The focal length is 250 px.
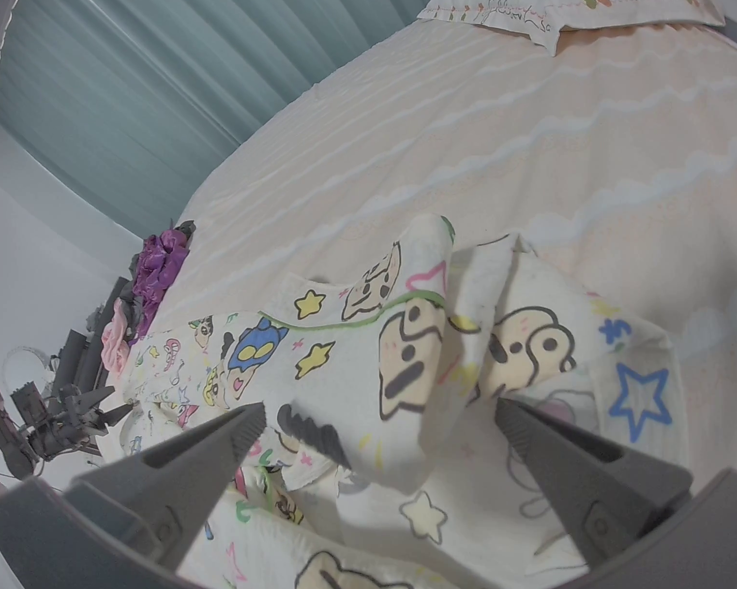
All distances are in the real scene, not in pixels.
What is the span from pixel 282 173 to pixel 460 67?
0.317 metres

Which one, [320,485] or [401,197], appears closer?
[320,485]

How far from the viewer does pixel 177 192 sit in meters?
1.529

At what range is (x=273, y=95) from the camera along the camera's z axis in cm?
108.9

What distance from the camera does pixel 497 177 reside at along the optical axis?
14.1cm

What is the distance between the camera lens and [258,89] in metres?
1.051

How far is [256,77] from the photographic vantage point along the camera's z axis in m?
0.991

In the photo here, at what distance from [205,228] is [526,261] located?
677 millimetres

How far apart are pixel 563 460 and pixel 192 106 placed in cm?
187.9

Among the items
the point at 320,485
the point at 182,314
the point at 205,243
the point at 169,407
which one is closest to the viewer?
the point at 320,485

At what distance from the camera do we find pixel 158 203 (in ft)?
5.169

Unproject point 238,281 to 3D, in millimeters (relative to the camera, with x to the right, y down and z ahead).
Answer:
(-155, -15, 279)

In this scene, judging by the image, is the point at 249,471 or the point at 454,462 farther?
the point at 249,471

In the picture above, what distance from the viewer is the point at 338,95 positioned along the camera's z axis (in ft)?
1.572

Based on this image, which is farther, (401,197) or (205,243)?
(205,243)

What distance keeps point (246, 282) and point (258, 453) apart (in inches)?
7.44

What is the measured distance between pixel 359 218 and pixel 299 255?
0.068 m

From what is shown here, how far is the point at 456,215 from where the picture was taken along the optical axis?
0.147 metres

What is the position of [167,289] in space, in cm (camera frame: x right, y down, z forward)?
(-50.1, -0.6, 52.3)

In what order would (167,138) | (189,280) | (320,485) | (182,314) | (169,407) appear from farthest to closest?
(167,138)
(189,280)
(182,314)
(169,407)
(320,485)

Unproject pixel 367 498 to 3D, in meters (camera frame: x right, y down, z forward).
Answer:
(-0.001, 0.092, 0.095)

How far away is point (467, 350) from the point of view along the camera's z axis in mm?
83

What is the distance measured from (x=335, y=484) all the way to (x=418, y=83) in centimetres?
43.4
